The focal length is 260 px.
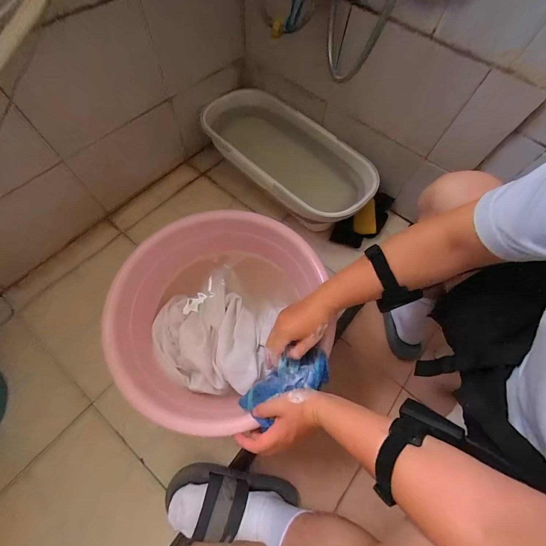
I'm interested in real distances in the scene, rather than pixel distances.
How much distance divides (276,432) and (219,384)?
183 millimetres

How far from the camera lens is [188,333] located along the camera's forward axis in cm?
52.8

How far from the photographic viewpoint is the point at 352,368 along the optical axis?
2.327ft

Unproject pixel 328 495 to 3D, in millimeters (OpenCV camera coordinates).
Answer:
(121, 482, 562)

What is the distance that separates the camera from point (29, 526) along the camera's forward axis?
444mm

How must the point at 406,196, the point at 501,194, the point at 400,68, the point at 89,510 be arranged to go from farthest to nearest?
the point at 406,196, the point at 400,68, the point at 89,510, the point at 501,194

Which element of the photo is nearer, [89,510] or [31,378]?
[89,510]

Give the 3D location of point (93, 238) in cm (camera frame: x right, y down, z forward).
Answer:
(-48.7, -9.3, 71.2)

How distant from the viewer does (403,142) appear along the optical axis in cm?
62.9

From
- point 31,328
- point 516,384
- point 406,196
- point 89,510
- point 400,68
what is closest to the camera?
point 516,384

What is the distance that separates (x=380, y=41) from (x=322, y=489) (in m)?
0.904

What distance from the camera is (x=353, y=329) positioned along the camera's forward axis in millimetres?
716

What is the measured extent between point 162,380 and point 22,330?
37.9 cm

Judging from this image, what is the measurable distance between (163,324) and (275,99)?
0.695 meters

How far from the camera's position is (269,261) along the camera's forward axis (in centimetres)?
64.0

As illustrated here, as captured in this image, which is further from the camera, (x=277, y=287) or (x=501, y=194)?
(x=277, y=287)

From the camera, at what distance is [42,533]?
44.5 centimetres

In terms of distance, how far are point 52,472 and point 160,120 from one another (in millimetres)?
816

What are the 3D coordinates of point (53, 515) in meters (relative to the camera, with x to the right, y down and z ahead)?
(-0.380, 0.419, 0.456)

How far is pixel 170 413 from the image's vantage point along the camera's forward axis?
1.342 feet

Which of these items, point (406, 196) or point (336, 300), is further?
point (406, 196)

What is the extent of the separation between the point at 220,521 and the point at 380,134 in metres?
0.880

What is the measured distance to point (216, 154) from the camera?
0.819 m
